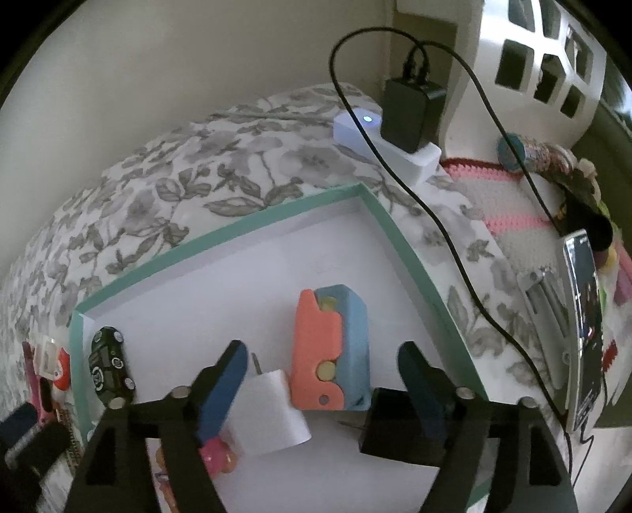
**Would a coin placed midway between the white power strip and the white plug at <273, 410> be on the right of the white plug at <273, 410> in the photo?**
yes

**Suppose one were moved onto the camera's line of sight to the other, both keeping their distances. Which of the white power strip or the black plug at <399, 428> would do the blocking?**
the black plug

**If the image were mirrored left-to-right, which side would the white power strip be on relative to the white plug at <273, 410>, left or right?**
left

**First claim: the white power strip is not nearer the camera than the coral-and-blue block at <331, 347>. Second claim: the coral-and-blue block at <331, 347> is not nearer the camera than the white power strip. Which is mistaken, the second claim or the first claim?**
the second claim

